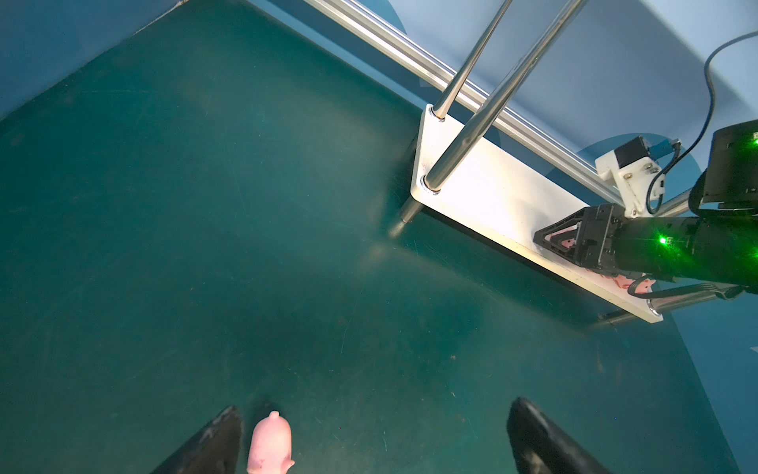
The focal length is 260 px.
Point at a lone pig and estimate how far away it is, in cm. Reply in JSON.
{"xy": [270, 444], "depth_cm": 19.7}
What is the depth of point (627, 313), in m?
0.479
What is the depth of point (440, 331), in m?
0.329
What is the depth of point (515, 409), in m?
0.088
